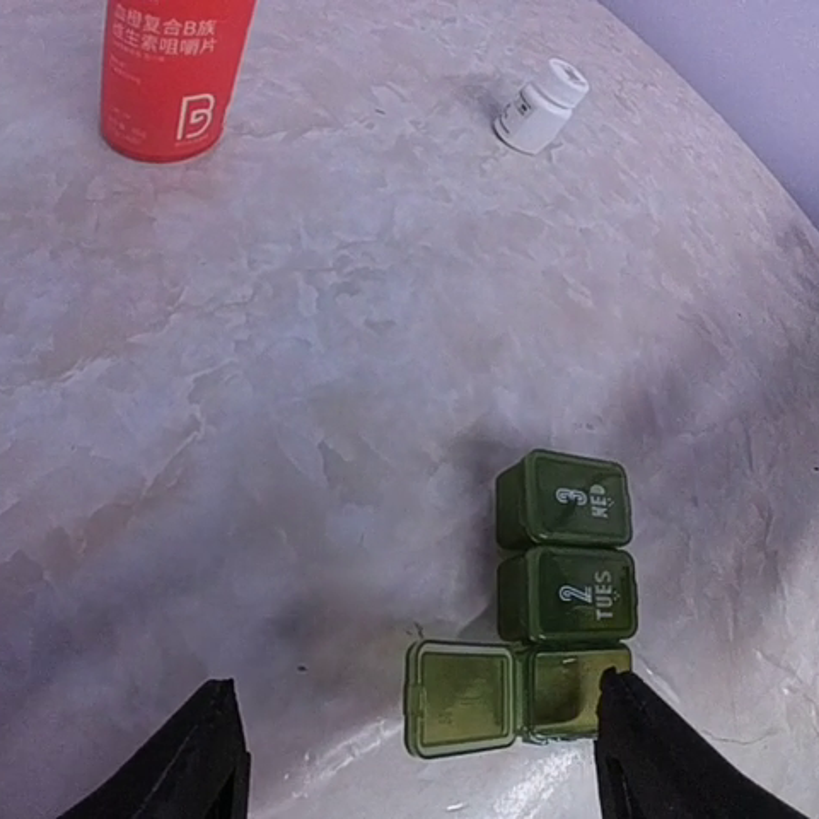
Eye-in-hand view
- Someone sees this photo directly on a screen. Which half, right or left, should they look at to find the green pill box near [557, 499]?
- Right.
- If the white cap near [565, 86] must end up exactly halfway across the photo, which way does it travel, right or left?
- Left.
